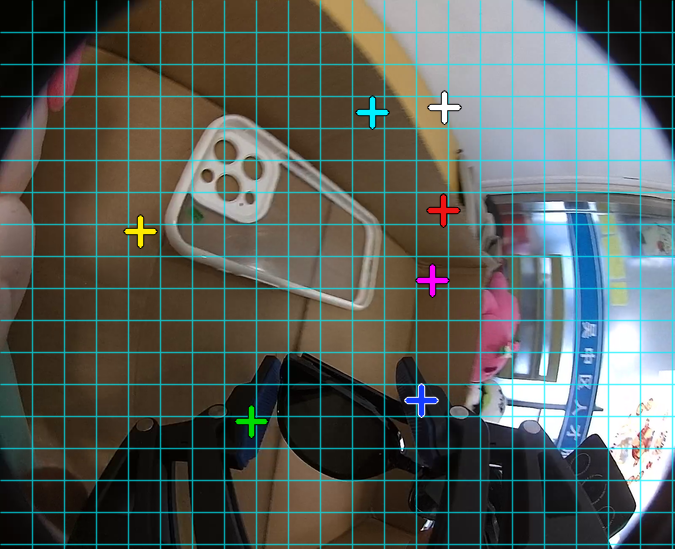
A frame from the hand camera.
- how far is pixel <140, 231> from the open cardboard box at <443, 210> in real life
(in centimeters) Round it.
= 18
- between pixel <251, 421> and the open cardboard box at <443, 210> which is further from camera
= open cardboard box at <443, 210>
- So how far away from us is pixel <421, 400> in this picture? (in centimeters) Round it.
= 8
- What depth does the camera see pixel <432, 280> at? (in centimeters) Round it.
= 28
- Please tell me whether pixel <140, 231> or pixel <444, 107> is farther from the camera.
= pixel <444, 107>
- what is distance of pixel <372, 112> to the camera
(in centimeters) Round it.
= 10
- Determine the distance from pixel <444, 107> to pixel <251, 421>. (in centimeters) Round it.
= 69
